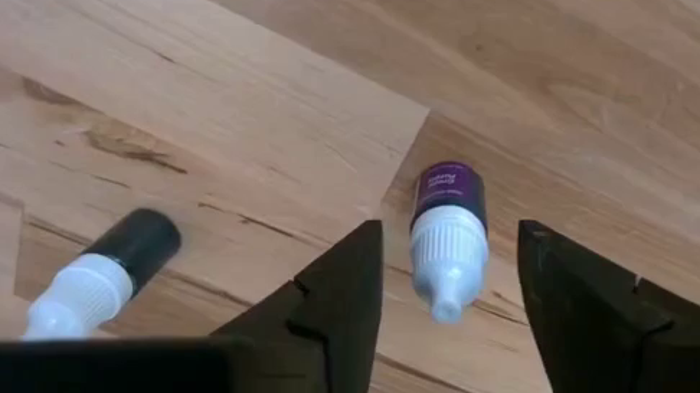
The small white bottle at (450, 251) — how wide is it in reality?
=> 1.6 cm.
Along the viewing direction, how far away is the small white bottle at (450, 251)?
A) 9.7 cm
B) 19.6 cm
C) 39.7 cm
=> A
